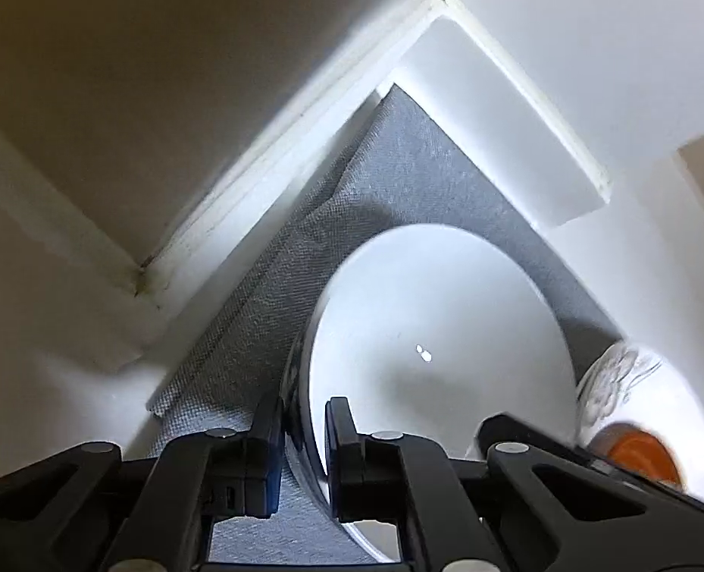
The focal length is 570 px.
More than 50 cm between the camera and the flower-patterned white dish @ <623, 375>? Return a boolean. False
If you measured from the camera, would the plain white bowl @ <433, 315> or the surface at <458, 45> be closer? plain white bowl @ <433, 315>
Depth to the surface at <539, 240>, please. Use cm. 30.8
